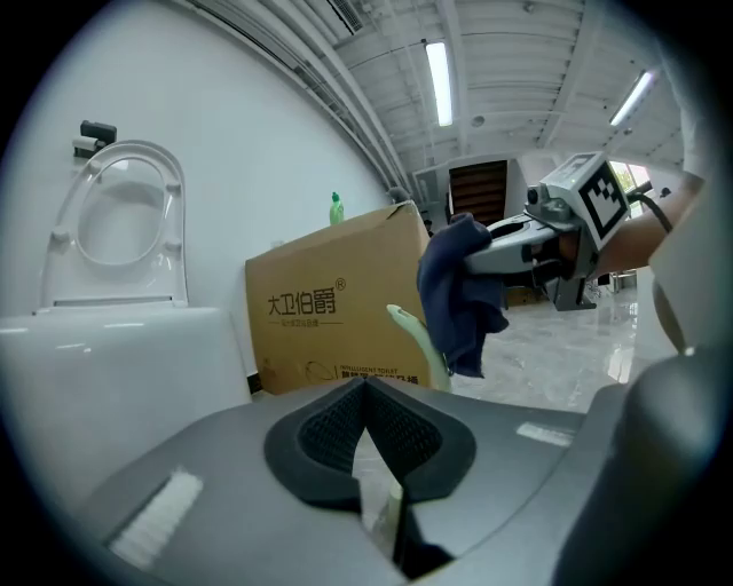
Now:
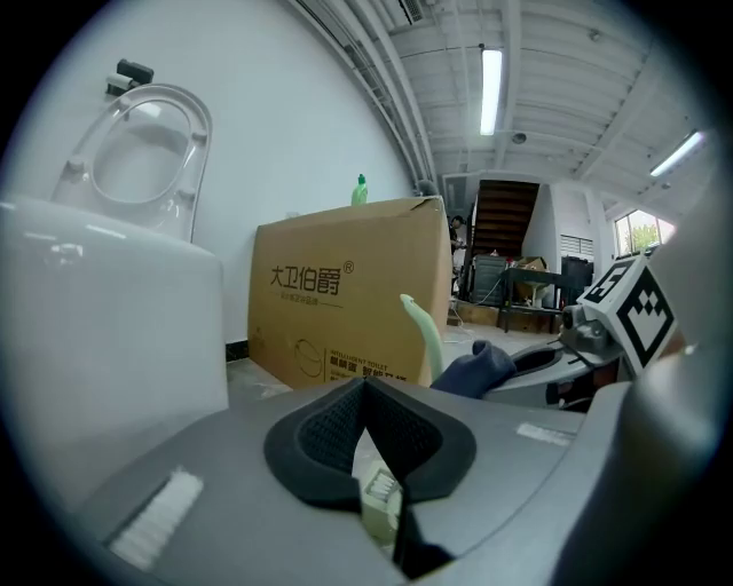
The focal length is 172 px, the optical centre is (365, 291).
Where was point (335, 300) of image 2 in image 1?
[334, 318]
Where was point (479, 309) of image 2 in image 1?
hidden
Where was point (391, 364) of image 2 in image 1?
[399, 367]
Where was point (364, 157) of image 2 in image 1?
[333, 173]
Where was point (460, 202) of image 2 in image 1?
[435, 194]
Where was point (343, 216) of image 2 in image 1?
[325, 237]
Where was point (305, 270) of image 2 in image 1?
[300, 295]
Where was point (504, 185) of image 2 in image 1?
[473, 170]
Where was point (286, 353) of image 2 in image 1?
[298, 377]
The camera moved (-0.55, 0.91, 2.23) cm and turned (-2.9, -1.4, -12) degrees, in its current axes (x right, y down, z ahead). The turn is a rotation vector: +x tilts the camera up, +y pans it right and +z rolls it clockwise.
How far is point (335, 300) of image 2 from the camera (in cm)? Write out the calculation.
In image 1: (334, 318)
Lens distortion: small
Without the rotation = (334, 318) rotated by (2.9, 1.4, 12) degrees = (334, 303)
Shift in y = 303 − 300 = 3 px, too small to triangulate
Estimated depth ≈ 48.2 cm
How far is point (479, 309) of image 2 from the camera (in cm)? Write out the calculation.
In image 1: hidden, so can't triangulate
Estimated depth ≈ 243.5 cm
